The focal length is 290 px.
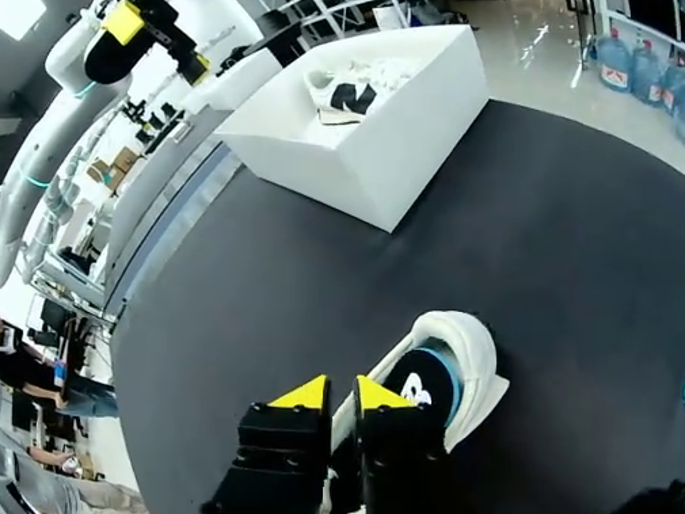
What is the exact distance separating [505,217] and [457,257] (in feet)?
0.241

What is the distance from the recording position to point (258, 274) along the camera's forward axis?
417 millimetres

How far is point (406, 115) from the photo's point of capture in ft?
0.868

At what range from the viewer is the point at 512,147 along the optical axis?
31.5 centimetres

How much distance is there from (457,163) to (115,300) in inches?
45.79

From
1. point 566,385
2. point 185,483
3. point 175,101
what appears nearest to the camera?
point 566,385

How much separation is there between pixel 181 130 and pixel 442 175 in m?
1.675

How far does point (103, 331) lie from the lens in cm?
137.7

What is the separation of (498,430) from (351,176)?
267mm

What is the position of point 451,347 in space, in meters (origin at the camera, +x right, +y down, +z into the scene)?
(0.063, 0.052, 0.151)

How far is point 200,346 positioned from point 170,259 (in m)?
0.322

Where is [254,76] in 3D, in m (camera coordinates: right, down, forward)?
(-0.395, -0.821, 1.059)

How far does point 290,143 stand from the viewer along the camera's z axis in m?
0.287

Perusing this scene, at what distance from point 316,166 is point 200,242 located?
395 mm

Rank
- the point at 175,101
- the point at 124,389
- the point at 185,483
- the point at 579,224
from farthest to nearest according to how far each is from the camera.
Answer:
the point at 175,101, the point at 124,389, the point at 185,483, the point at 579,224

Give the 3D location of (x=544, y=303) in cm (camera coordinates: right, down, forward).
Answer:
(18.8, 4.0, 21.5)

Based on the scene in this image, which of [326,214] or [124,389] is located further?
[124,389]

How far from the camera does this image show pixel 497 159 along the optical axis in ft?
1.039

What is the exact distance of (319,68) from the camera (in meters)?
0.528

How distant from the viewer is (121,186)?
9.760 ft

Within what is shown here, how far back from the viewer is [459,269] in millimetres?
275

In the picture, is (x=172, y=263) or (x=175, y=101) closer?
(x=172, y=263)

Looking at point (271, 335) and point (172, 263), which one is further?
point (172, 263)
